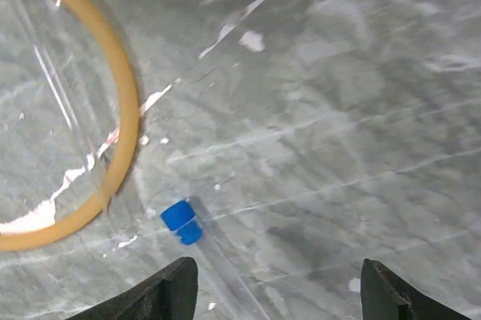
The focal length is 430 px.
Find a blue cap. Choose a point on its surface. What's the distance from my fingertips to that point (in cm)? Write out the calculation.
Where the fingertips would meet: pixel (278, 267), depth ≈ 14.9 cm
Blue cap: pixel (180, 215), depth ≈ 18.1 cm
Forward = object depth - fingertip depth = 18.1 - 14.9 = 3.2 cm
Right of the fingertips ≈ -4.2 cm
Down from the fingertips ≈ -1.8 cm
Total distance = √(forward² + right² + down²) = √(3.2² + (-4.2)² + (-1.8)²) = 5.6 cm
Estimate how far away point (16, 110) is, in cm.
17.8
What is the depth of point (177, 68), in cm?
16.9
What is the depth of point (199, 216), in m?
0.19
